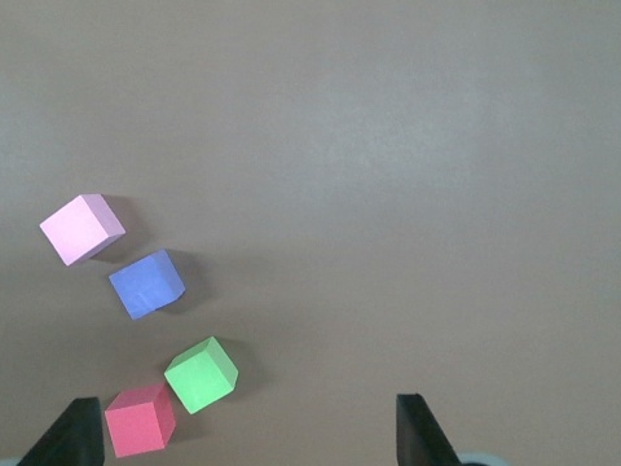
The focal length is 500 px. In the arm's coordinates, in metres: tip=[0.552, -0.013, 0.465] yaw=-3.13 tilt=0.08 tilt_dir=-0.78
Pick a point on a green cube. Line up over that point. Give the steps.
Green cube: pixel (202, 374)
Spot straight below the gripper: (292, 244)
Offset right in the picture ≈ -0.106 m
Offset up in the picture ≈ -0.146 m
Picture right, in the arm's axes = (cos(yaw), sin(yaw)) = (cos(-3.13), sin(-3.13)) = (-1.000, -0.012)
Picture up, in the arm's axes = (-sin(yaw), cos(yaw)) = (0.012, -1.000)
Move = offset right × picture right + offset up × picture up = -0.106 × (-1.000, -0.012) + (-0.146) × (0.012, -1.000) = (0.104, 0.147) m
Target = tip + move = (0.552, -0.013) + (0.104, 0.147) = (0.656, 0.134) m
Length of the move = √(0.104² + 0.147²) = 0.180 m
Lined up before the move (within 0.02 m)? 0.180 ≥ 0.02, so no
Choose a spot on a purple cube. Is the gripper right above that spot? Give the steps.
Purple cube: pixel (146, 284)
Spot straight below the gripper: (292, 244)
Offset right in the picture ≈ -0.168 m
Offset up in the picture ≈ -0.038 m
Picture right, in the arm's axes = (cos(yaw), sin(yaw)) = (cos(-3.13), sin(-3.13)) = (-1.000, -0.012)
Picture up, in the arm's axes = (-sin(yaw), cos(yaw)) = (0.012, -1.000)
Move = offset right × picture right + offset up × picture up = -0.168 × (-1.000, -0.012) + (-0.038) × (0.012, -1.000) = (0.168, 0.040) m
Target = tip + move = (0.552, -0.013) + (0.168, 0.040) = (0.720, 0.027) m
Length of the move = √(0.168² + 0.040²) = 0.173 m
Lined up (within 0.02 m)? 0.173 ≥ 0.02, so no
